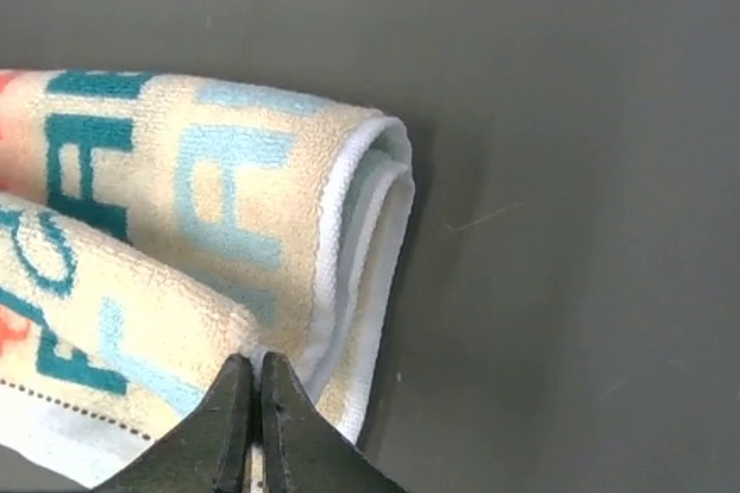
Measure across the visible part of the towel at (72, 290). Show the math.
Physical span ~ 13.1 cm
Endpoints: (68, 474), (78, 71)
Span in the image = sqrt((78 - 68)**2 + (474 - 71)**2) = 403 px
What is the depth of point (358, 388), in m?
0.179
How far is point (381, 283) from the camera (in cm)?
17.9
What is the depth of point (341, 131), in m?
0.159
